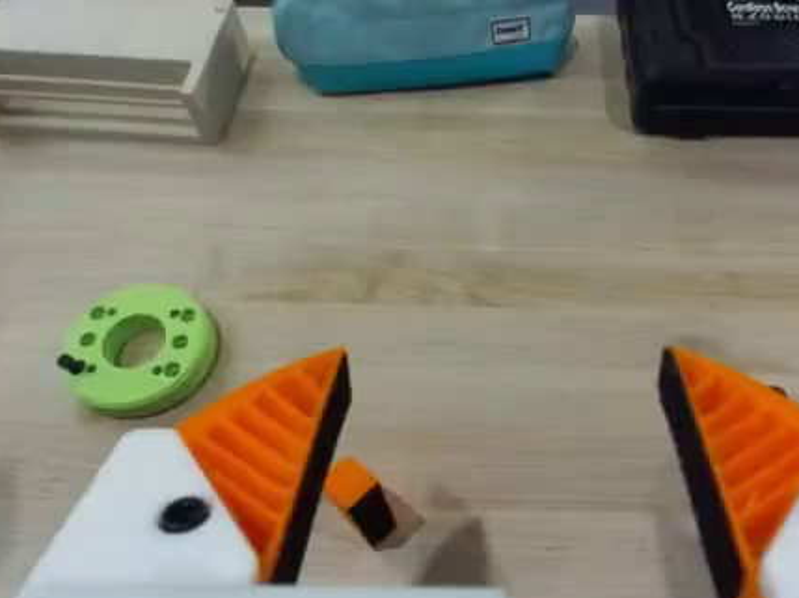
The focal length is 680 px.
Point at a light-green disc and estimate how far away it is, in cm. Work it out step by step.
Location: (140, 390)
Edges: (86, 404), (191, 298)
Size in the image = √((191 − 86)² + (404 − 298)²) = 149 px
Physical size ≈ 8.6 cm
Distance from the camera = focal length × physical size / size in the image = 680 × 8.6 / 149 = 39.2 cm
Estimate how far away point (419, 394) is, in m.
0.429
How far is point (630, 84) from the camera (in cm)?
54.7
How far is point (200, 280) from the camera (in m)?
0.470
